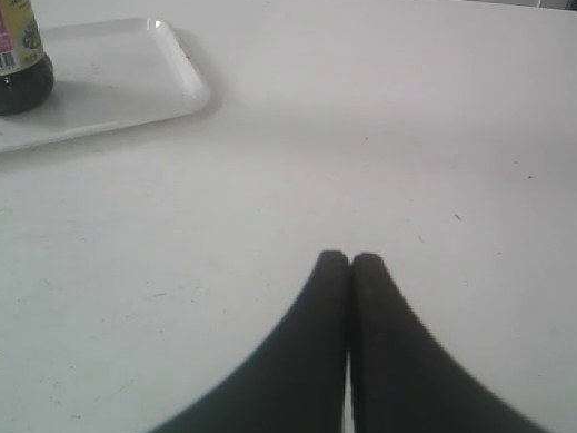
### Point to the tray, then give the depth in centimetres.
<119, 81>, 47 cm

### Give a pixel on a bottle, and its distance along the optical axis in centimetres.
<15, 38>, 39 cm

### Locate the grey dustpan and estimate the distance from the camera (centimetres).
I can't tell, because I don't see any grey dustpan.

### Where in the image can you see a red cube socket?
This photo doesn't show any red cube socket.

